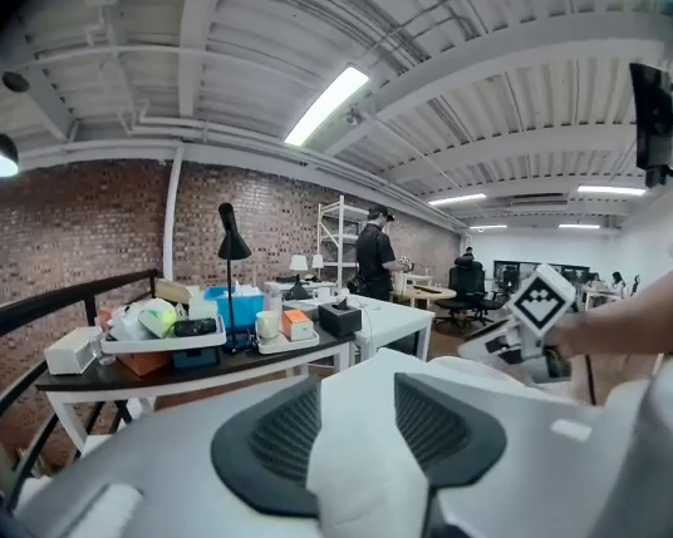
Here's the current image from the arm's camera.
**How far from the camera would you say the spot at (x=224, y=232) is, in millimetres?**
2364mm.

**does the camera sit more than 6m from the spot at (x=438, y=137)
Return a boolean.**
False

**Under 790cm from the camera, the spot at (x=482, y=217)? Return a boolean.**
True

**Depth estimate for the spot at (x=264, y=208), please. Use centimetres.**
266.7cm.

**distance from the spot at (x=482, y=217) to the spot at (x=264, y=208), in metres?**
6.360m.

